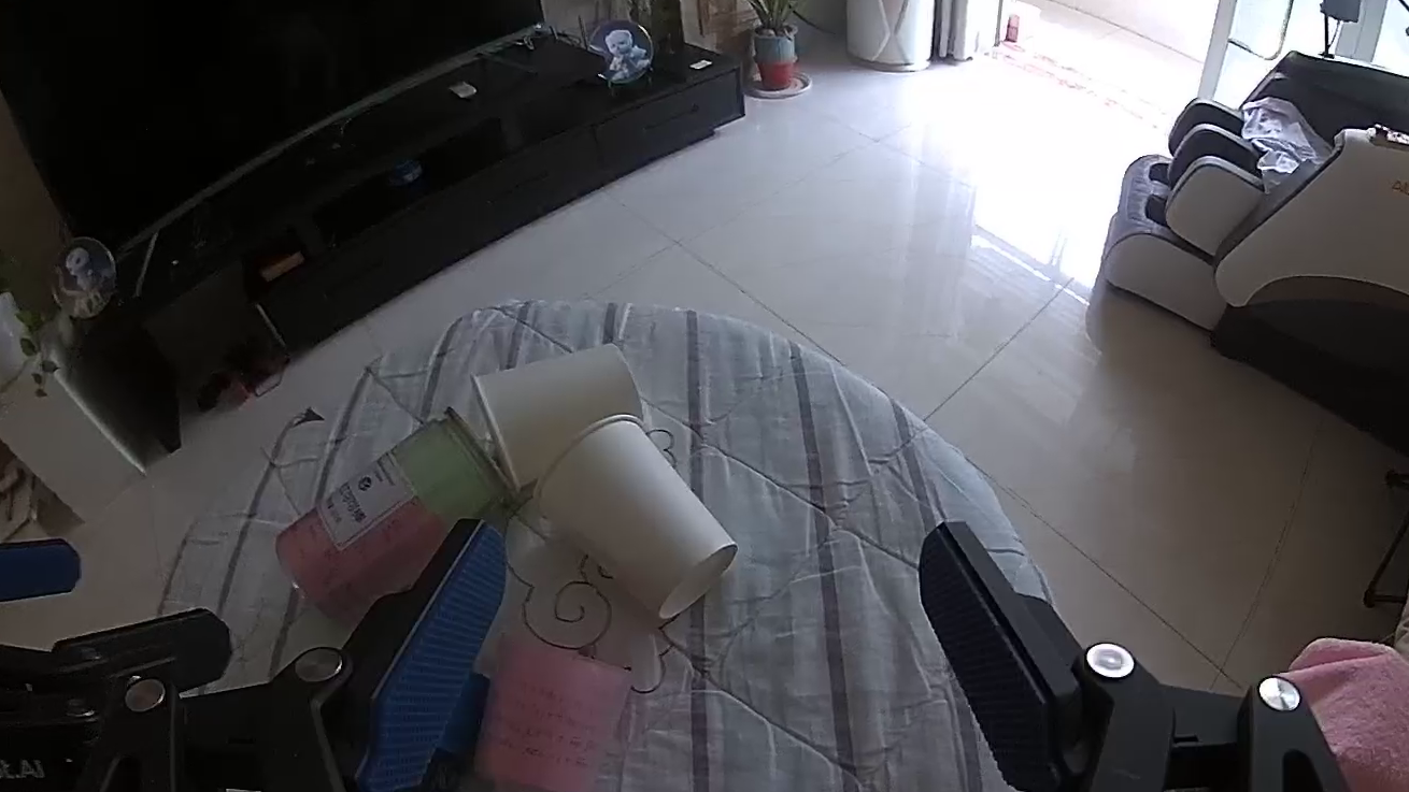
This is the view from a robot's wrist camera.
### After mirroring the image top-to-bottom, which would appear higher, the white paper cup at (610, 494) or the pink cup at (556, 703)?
The pink cup

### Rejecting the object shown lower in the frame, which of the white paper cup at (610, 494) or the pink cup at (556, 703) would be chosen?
The white paper cup

